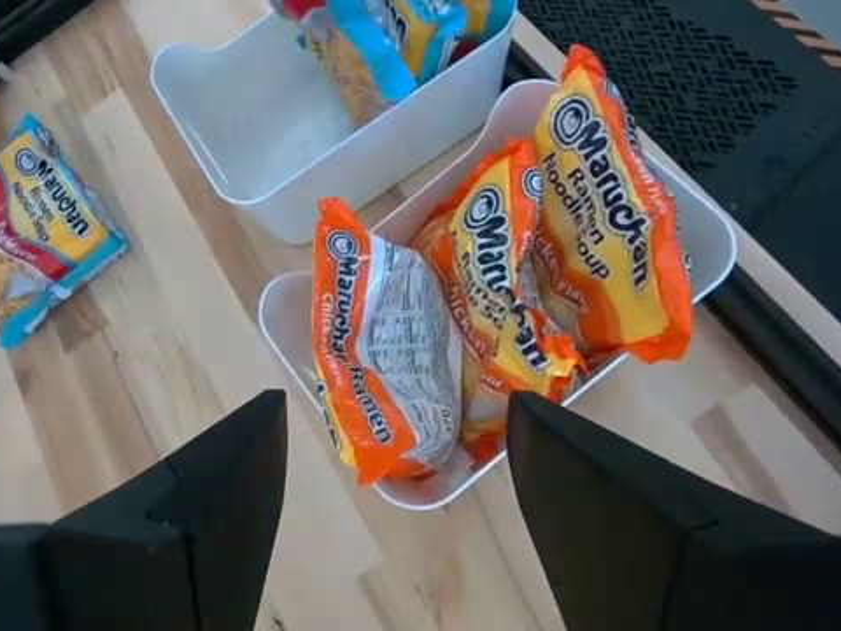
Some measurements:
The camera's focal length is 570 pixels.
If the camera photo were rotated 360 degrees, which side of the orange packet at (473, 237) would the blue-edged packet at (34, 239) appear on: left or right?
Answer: left
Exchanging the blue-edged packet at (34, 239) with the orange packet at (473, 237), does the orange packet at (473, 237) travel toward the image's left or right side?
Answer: left
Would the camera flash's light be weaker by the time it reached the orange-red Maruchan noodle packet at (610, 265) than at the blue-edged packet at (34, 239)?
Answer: no
